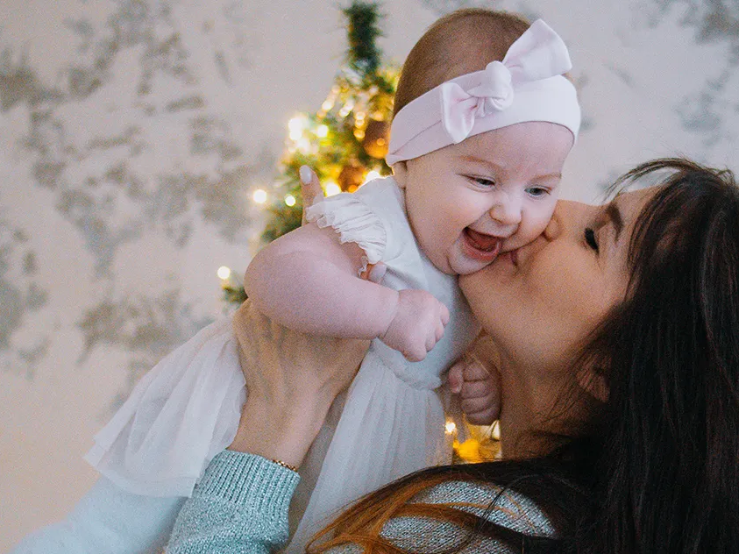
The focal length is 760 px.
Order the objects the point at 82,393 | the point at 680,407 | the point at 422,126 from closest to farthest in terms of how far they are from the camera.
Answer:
1. the point at 680,407
2. the point at 422,126
3. the point at 82,393

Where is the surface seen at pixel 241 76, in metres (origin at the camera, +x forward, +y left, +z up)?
(3.10, 0.52, 0.82)

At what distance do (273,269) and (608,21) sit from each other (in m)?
2.14

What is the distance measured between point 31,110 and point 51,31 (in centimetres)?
34

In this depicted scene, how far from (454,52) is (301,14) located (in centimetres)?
206

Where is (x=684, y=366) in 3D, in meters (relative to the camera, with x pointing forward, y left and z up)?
(0.95, -0.40, -0.11)

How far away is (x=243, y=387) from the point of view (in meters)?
1.25

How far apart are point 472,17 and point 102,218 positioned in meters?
2.24

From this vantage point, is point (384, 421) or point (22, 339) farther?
point (22, 339)

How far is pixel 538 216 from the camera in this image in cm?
117

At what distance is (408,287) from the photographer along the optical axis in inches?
47.8

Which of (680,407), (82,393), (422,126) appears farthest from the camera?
(82,393)

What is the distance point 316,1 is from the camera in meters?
3.07

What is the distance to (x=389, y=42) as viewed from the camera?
296cm

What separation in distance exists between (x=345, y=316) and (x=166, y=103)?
233 centimetres

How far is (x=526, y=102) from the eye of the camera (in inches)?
44.4

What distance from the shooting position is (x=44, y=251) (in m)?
3.05

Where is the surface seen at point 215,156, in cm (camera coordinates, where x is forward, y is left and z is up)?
(309, 63, 49)

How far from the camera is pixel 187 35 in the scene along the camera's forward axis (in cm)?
312

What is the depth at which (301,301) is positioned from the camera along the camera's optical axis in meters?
1.04

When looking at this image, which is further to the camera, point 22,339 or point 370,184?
point 22,339

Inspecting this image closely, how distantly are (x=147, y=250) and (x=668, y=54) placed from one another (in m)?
2.11

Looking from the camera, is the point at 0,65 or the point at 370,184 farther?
the point at 0,65
